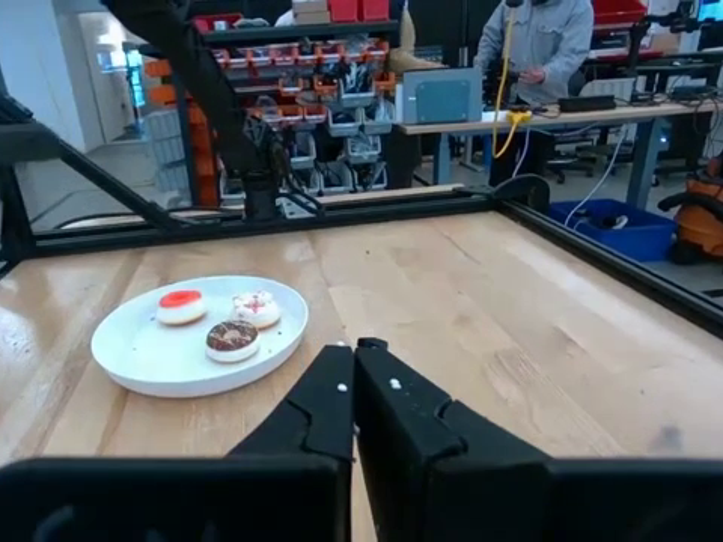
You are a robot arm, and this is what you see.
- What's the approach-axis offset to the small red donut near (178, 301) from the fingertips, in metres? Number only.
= 0.344
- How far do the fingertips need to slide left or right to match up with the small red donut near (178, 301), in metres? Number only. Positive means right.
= -0.135
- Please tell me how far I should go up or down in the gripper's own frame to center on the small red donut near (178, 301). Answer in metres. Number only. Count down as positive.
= 0.140
